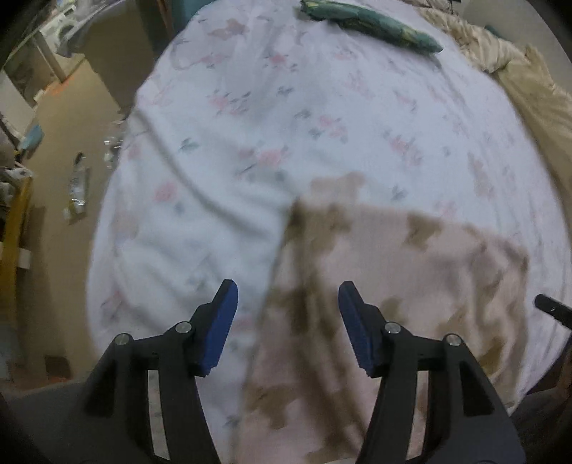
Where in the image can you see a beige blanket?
(528, 89)

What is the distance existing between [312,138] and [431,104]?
0.238m

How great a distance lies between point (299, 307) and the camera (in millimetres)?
142

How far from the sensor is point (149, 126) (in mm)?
176

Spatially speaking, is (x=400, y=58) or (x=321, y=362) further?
(x=400, y=58)

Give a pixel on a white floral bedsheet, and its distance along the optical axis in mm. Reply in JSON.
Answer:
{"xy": [286, 125], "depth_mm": 195}

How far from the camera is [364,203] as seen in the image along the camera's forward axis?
0.179m

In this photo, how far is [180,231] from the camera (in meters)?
0.150

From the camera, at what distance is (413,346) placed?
0.057 m

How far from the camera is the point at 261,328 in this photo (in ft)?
0.453

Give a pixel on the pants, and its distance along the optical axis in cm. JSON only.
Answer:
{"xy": [393, 285], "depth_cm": 15.5}

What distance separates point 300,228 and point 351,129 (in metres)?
0.124

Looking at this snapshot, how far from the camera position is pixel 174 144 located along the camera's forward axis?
173mm

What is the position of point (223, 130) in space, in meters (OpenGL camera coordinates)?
(-0.060, 0.092, -0.185)

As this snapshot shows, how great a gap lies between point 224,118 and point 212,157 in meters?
0.050

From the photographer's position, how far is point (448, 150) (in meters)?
0.221

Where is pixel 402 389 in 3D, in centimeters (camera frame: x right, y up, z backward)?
(3.1, -4.4, -4.2)

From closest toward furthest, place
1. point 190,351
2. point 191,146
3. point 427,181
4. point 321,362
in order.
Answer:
point 190,351, point 321,362, point 191,146, point 427,181

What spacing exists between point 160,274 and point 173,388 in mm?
113

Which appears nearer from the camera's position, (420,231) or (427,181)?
(420,231)
